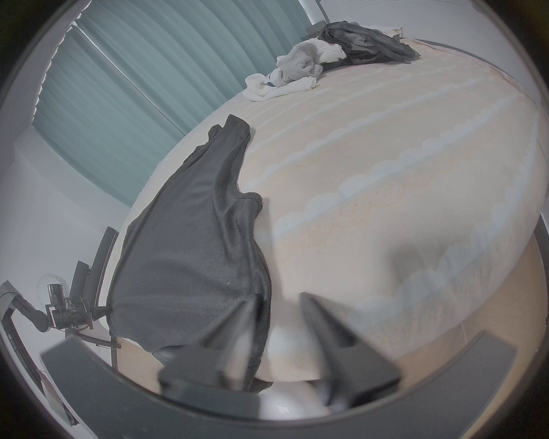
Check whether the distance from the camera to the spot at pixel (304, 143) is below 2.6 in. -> no
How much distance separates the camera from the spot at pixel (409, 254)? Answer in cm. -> 6.5 cm
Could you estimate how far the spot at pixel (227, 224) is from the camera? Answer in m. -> 0.181 m
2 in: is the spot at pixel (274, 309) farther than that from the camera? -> yes
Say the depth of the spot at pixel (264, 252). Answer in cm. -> 11.9 cm
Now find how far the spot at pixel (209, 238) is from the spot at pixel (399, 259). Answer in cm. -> 20.0 cm
